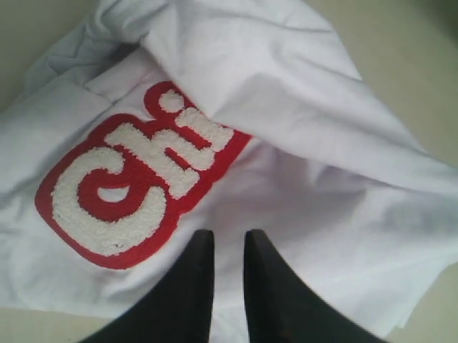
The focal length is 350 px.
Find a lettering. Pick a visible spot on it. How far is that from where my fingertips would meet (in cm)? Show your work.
Where the fingertips would meet: pixel (226, 250), depth ≈ 12.0 cm
Lettering: pixel (132, 182), depth ≈ 21.9 cm
Forward = object depth - fingertip depth = 21.9 - 12.0 = 9.9 cm
Right of the fingertips ≈ -5.8 cm
Down from the fingertips ≈ -1.6 cm
Distance = √(forward² + right² + down²) = √(9.9² + (-5.8)² + (-1.6)²) = 11.6 cm
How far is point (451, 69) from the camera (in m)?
0.296
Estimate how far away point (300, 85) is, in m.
0.227
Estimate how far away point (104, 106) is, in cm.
24.8
